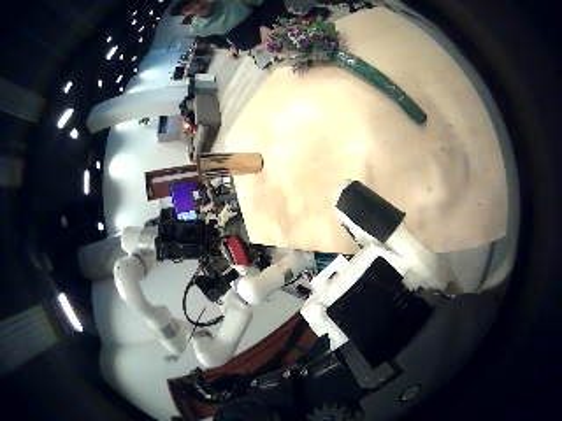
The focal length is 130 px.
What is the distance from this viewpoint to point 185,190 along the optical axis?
5.742 ft

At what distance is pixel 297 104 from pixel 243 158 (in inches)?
12.07

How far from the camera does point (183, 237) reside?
258 mm

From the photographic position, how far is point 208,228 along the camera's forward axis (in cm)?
29.5

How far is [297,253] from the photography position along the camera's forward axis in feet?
1.873

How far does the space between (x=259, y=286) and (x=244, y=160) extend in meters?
0.496

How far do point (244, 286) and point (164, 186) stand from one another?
4.401m

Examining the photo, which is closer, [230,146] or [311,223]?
[311,223]

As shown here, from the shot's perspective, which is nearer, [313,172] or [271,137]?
[313,172]

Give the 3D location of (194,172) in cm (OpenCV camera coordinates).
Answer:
(-277.4, -114.7, 393.3)

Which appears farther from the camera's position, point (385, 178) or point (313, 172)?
point (313, 172)

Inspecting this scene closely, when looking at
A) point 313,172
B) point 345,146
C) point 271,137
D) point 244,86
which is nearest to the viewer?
point 345,146

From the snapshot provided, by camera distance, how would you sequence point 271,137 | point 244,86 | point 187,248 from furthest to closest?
1. point 244,86
2. point 271,137
3. point 187,248

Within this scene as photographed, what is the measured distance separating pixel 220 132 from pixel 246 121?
8.226 feet

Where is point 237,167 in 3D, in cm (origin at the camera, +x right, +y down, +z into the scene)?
(-16.3, -16.6, 53.3)

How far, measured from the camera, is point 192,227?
275 millimetres

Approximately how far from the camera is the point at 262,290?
1.327 feet

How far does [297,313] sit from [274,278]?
4.871ft

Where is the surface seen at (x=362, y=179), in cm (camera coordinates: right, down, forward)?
(22.9, -7.3, 31.3)

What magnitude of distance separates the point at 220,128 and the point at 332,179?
3.073 metres

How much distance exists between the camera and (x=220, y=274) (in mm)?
288

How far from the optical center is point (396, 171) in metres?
0.243

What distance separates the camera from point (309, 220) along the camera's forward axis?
18.89 inches
